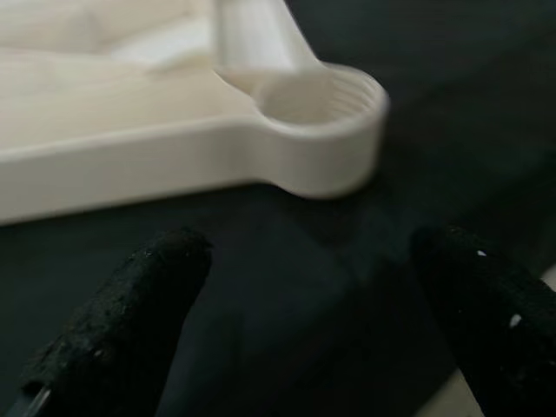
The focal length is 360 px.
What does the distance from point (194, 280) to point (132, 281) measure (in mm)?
26

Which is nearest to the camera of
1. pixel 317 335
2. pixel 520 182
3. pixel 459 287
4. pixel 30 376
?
pixel 30 376

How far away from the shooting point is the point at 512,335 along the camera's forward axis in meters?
0.061

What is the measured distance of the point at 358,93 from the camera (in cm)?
16.2

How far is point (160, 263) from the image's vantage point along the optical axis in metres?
0.077

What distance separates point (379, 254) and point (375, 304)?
0.023m

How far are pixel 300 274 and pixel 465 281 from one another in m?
0.086

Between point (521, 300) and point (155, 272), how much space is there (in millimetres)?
70

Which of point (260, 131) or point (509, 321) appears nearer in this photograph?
point (509, 321)

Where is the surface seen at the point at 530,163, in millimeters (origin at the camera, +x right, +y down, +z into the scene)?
(133, -24, 187)

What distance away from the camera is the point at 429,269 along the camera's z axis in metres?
0.092

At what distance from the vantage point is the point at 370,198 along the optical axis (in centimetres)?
17.6

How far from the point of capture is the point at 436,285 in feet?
0.291

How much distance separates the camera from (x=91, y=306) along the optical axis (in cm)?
6.3

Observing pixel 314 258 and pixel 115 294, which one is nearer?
pixel 115 294

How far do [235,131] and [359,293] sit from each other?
88 millimetres

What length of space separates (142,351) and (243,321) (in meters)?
0.079

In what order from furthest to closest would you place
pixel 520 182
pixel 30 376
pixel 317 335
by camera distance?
pixel 520 182 > pixel 317 335 > pixel 30 376

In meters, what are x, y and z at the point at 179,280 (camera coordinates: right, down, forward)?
(-0.024, 0.017, 0.084)

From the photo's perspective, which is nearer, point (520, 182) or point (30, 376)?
point (30, 376)

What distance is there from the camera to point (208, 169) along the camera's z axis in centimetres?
17.1

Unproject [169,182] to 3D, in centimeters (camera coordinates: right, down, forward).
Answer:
(-5.5, -1.3, 17.3)

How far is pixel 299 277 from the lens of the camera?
15.4cm
